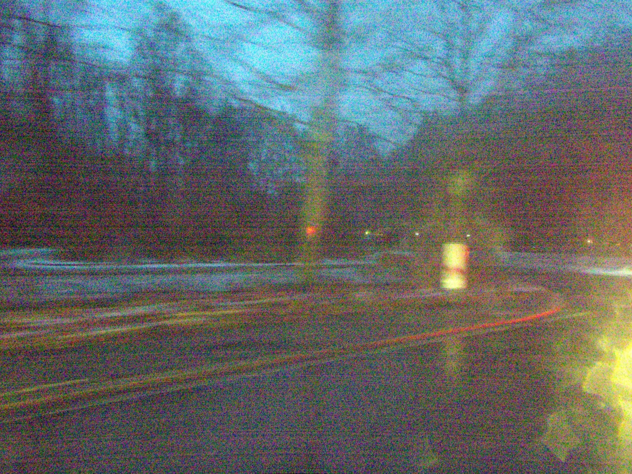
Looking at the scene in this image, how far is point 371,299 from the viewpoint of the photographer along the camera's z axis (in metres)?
7.82

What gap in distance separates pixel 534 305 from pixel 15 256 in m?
10.2

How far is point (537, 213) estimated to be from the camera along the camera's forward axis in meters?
56.4

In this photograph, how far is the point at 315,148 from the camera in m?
8.43

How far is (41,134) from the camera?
6.74m

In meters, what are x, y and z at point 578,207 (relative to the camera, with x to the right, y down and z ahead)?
(31.66, -3.41, 48.37)

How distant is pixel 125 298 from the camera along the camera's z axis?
6.81 metres

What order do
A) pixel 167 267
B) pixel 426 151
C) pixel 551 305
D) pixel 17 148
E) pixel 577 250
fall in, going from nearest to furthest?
pixel 17 148 → pixel 167 267 → pixel 551 305 → pixel 426 151 → pixel 577 250

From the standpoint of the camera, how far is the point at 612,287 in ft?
41.0

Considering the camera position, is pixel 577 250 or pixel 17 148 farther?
pixel 577 250

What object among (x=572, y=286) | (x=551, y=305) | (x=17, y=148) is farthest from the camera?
(x=572, y=286)

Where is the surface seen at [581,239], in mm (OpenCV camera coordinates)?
(35223, 379, 53253)

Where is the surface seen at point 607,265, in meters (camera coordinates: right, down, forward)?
(16.67, 1.56, 22.97)

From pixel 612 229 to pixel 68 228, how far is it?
6389 cm

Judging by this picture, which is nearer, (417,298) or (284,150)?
(417,298)

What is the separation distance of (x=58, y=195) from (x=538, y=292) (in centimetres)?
1170

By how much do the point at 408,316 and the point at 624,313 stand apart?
15.4 feet

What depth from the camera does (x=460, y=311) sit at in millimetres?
7834

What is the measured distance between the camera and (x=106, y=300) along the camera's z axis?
7.36 meters

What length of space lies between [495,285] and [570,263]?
55.1 feet

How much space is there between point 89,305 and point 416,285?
7101mm

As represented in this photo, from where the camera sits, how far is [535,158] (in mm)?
13587

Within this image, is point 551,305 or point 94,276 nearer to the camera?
point 94,276
